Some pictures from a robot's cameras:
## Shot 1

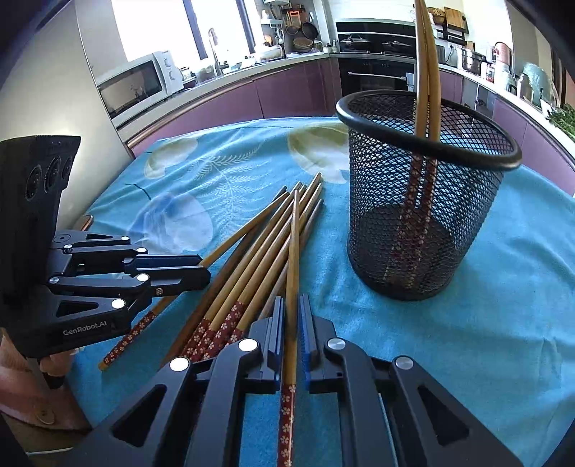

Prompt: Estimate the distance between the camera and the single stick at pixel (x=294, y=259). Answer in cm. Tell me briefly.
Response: 13.6 centimeters, roughly.

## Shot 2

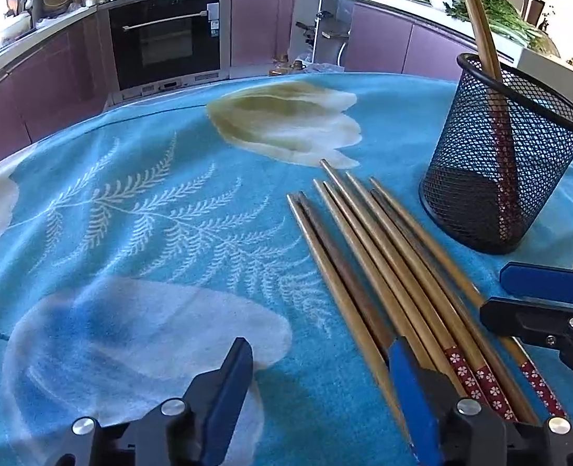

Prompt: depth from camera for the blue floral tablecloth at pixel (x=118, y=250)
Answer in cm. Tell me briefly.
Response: About 15.6 centimeters.

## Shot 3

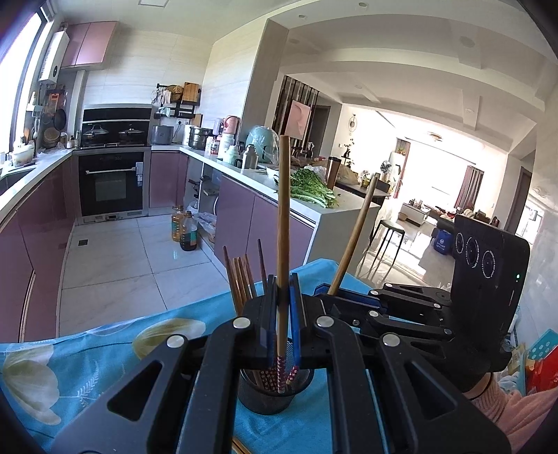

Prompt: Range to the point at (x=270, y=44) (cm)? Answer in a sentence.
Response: I'd say 142.2 centimeters.

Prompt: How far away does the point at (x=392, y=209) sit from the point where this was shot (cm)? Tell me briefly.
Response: Looks like 450.0 centimeters.

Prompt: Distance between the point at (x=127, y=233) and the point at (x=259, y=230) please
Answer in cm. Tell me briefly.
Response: Around 148.5 centimeters, point to point.

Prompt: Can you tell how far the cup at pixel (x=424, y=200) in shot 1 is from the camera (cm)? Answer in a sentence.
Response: The depth is 6.7 centimeters.

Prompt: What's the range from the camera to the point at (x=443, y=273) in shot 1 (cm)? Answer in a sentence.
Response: Its depth is about 9.5 centimeters.

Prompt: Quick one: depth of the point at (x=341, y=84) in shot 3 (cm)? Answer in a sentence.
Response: I'd say 325.6 centimeters.

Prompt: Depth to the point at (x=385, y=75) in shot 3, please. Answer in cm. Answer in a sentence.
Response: The depth is 221.3 centimeters.

